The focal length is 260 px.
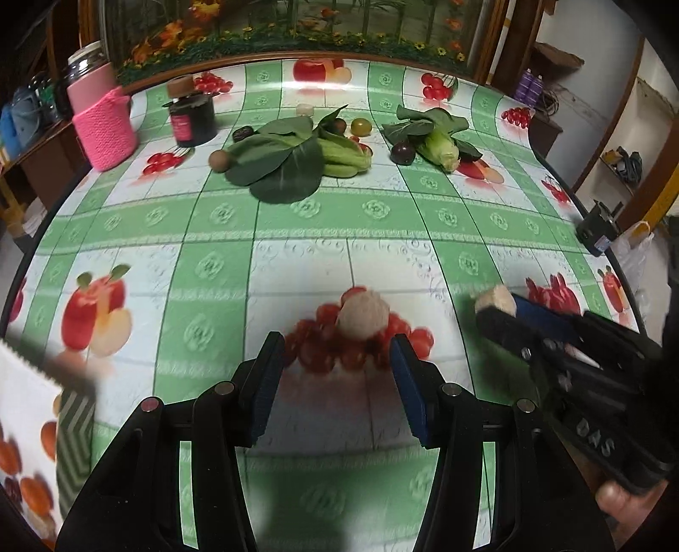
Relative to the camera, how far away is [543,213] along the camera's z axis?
10.27 inches

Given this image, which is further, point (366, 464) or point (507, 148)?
point (507, 148)

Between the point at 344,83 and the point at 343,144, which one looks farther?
the point at 344,83

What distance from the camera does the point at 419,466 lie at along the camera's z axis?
0.111 m

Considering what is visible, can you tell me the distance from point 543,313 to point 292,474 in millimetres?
171

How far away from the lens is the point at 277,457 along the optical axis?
10.9 cm

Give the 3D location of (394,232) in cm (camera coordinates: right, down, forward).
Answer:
(4.5, -3.5, 20.0)

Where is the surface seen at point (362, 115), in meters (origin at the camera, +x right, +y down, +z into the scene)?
(0.038, -0.238, 0.330)

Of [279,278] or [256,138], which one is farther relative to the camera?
[256,138]

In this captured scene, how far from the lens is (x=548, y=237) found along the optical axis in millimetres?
233

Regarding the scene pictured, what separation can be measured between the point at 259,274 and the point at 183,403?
0.106 meters

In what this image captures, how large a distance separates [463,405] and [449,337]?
0.093 meters

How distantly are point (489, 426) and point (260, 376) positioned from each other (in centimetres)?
8.1

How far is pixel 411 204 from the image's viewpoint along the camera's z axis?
0.731 ft

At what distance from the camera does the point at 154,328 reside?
138mm

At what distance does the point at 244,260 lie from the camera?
0.567 feet

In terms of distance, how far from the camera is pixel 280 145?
20.6 centimetres

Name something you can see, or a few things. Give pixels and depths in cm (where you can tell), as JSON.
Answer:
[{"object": "pink knitted jar", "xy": [104, 128]}, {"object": "dark plum", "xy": [402, 152], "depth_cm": 25.0}, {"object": "bench cloth", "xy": [297, 238], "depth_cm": 18.7}]
